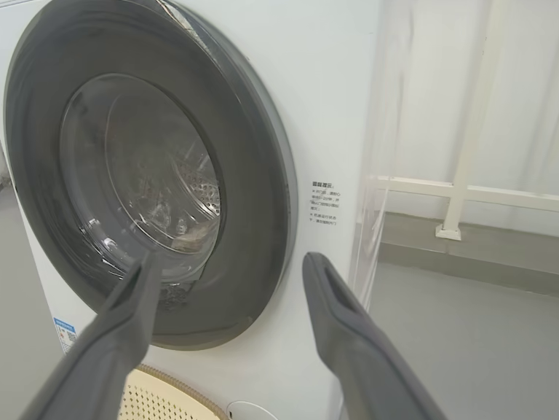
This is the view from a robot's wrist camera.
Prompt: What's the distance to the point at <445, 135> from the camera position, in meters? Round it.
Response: 1.28 meters.

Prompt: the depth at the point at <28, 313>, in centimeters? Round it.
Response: About 90 centimeters from the camera.

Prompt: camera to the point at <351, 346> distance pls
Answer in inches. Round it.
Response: The depth is 3 inches.

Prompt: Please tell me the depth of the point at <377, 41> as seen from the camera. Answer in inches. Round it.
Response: The point at <377, 41> sits about 13 inches away.

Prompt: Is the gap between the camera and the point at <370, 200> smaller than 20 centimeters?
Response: no

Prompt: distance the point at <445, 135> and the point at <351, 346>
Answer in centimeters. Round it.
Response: Roughly 133 centimeters.

